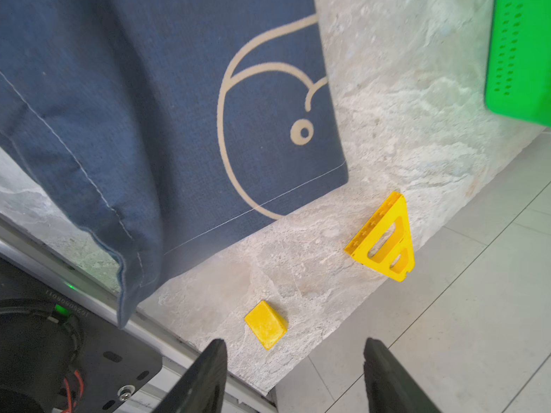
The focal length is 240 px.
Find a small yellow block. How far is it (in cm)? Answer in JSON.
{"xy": [266, 325], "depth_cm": 26.4}
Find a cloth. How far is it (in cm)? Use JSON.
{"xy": [132, 119], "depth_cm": 13.7}
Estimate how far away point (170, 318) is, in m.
0.219
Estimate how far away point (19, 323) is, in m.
0.156
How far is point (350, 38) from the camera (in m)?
0.212
